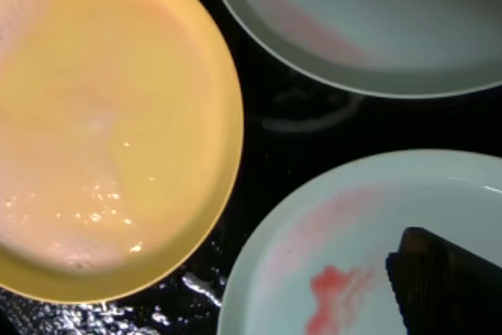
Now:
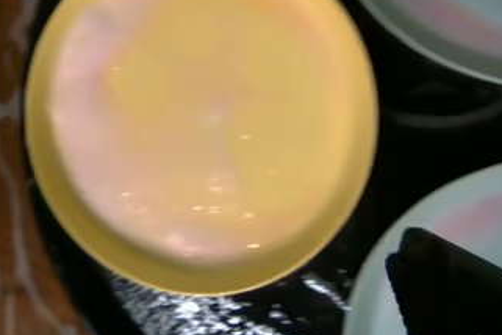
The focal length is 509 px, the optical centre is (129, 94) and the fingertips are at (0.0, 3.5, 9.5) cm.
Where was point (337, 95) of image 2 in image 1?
[211, 102]
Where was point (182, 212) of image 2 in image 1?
[64, 220]
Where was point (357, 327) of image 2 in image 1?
[229, 323]
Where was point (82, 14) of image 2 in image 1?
out of view
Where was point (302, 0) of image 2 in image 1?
[177, 11]
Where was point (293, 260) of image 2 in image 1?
[172, 262]
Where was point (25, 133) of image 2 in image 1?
out of view
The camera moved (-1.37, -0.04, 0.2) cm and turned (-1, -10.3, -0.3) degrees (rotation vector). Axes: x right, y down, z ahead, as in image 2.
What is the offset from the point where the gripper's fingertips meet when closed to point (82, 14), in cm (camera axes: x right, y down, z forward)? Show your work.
In image 1: out of view, so can't triangulate
Estimated depth ≈ 29.1 cm
Right of the camera = (x - centre x) · depth / focal length = (82 - 129) · 29.1 / 509 = -2.7 cm
Down from the camera = (y - centre y) · depth / focal length = (14 - 94) · 29.1 / 509 = -4.6 cm
From the fingertips = (right, down, depth) - fingertips = (-2.7, -4.6, 29.1) - (0.0, 3.5, 9.5) = (-2.7, -8.1, 19.6) cm
If I closed now, would that point be between the fingertips? no
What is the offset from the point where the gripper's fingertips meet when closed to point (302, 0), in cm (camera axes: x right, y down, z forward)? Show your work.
In image 1: (177, 11)
Lens distortion: small
Without the rotation = (177, 11) rotated by (1, 10.3, 0.3) degrees = (273, -1)
Shift in x = 273 - 302 = -29 px
Pixels from centre = 273 - 129 = 144 px
Depth = (focal length · move right - pixels from centre · move ahead) / shift = (509 · (-1.37) - 144 · 0.2) / (-29) = (-697.33 - 28.8) / (-29) = -726.13 / (-29) = 25.0 cm
Right of the camera = (x - centre x) · depth / focal length = (302 - 129) · 25.0 / 509 = 8.5 cm
Down from the camera = (y - centre y) · depth / focal length = (0 - 94) · 25.0 / 509 = -4.6 cm
From the fingertips = (right, down, depth) - fingertips = (8.5, -4.6, 25.0) - (0.0, 3.5, 9.5) = (8.5, -8.1, 15.5) cm
If I closed now, would that point be between the fingertips? no
